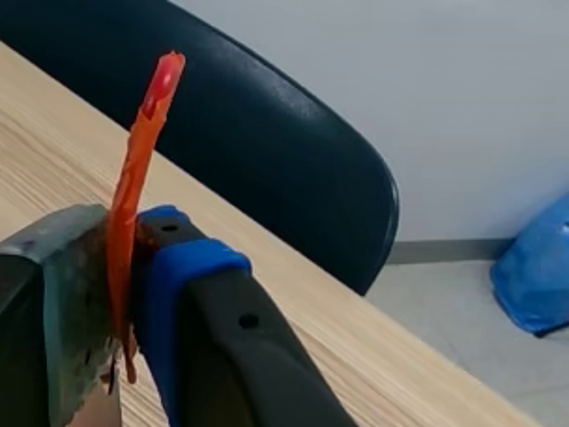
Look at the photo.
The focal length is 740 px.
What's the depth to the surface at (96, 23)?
~66.8 centimeters.
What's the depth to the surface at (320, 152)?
~64.4 centimeters.
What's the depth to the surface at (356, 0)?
~121.1 centimeters.
